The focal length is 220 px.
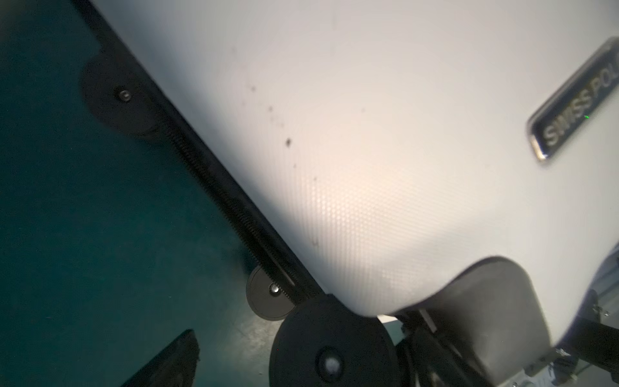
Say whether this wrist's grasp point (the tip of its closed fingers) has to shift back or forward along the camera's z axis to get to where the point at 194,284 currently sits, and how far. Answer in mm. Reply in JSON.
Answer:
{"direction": "forward", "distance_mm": 140}

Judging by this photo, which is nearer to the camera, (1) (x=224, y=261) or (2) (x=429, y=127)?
(2) (x=429, y=127)

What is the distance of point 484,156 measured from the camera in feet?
0.238

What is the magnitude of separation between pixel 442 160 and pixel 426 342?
0.203 ft

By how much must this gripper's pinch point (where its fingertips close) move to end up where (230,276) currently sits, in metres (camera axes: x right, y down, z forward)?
(-0.085, 0.025, 0.150)

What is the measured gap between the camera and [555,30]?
0.074 m

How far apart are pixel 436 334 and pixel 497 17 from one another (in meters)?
0.103

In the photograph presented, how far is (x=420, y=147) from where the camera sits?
0.219 ft

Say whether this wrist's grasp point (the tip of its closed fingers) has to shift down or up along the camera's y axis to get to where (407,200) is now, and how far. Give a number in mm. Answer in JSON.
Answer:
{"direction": "up", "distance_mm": 52}

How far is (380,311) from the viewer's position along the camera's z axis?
0.079 m

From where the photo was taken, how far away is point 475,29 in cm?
6.8

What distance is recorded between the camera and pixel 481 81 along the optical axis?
0.070 m

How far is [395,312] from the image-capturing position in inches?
3.15

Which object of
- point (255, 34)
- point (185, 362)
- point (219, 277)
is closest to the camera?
point (255, 34)

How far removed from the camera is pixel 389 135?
0.064 m

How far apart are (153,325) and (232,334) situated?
0.266ft

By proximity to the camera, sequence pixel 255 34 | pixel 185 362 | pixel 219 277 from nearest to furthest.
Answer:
pixel 255 34 < pixel 185 362 < pixel 219 277

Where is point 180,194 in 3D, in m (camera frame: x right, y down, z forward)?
(-0.133, -0.010, 0.229)

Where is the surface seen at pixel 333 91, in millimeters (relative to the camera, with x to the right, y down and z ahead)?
(8, -30, 61)

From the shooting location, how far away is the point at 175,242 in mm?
228

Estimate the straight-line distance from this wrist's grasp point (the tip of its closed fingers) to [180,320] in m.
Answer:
0.203

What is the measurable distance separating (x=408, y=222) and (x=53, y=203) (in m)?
0.299

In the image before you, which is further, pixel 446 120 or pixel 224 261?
pixel 224 261

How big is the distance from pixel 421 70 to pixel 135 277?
0.281m

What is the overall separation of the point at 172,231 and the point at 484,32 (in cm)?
26.5

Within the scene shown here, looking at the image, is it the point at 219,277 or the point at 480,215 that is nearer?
the point at 480,215

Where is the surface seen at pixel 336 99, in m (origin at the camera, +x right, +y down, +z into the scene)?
(0.008, -0.028, 0.061)
